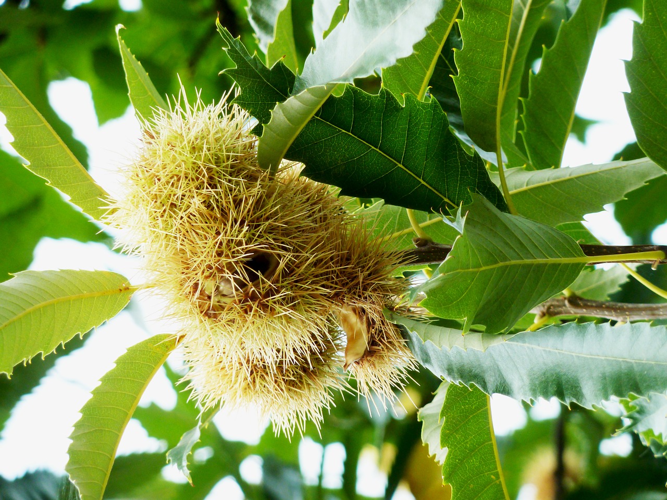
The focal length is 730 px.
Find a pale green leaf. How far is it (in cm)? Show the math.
Pixel: (500, 269)
Edge pixels: (421, 302), (572, 240)
Span in pixels = √((572 − 421)² + (302 − 240)²) = 163 px
Actual span ≈ 4.5 cm
Distance = focal length × actual span ÷ span in pixels = 730 × 4.5 ÷ 163 = 20.2 cm
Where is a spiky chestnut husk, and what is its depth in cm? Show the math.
Pixel: (254, 257)
Edge pixels: (144, 124), (387, 396)
Span in pixels = √((387 − 144)² + (396 − 124)²) = 365 px
Actual span ≈ 11.6 cm
Distance = focal length × actual span ÷ span in pixels = 730 × 11.6 ÷ 365 = 23.2 cm
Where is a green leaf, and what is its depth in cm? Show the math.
Pixel: (370, 141)
Edge pixels: (228, 73), (504, 205)
Span in pixels = √((504 − 228)² + (205 − 73)²) = 306 px
Actual span ≈ 9.5 cm
Distance = focal length × actual span ÷ span in pixels = 730 × 9.5 ÷ 306 = 22.7 cm
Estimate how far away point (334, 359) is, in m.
0.269
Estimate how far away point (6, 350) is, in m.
0.236
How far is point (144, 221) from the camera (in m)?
0.228
